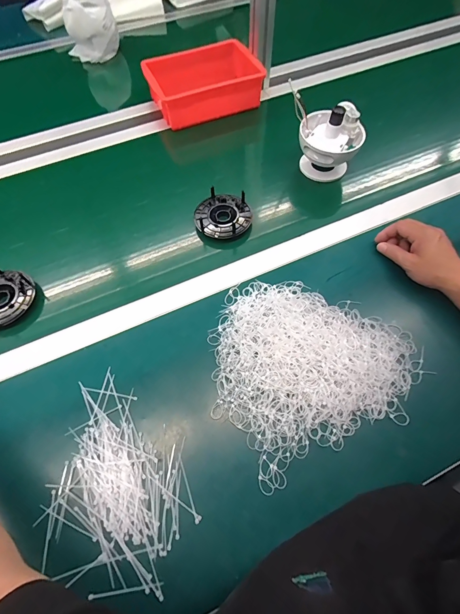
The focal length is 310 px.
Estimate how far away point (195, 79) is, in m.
0.66
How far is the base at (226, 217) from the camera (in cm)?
56.5
